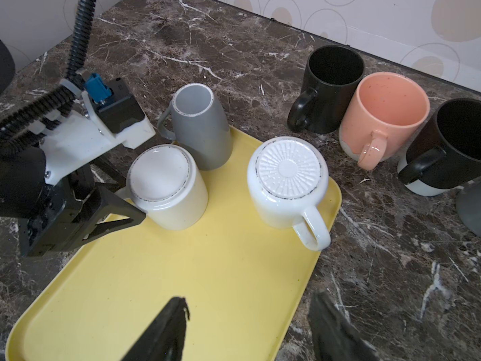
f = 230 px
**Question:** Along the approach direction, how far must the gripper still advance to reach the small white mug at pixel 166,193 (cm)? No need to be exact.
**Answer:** About 16 cm

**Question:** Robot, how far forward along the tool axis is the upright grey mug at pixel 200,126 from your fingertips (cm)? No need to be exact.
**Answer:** About 22 cm

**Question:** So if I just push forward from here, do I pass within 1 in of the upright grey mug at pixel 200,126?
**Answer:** No

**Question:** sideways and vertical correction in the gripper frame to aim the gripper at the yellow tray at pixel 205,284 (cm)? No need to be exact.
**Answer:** 5 cm left, 15 cm down

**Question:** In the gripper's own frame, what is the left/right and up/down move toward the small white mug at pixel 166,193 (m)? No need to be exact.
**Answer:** 0.09 m left, 0.04 m down

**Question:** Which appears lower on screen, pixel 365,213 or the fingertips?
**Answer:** The fingertips

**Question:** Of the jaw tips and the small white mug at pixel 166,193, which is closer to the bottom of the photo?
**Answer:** The jaw tips

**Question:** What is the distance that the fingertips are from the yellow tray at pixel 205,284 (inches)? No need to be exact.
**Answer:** About 8 in

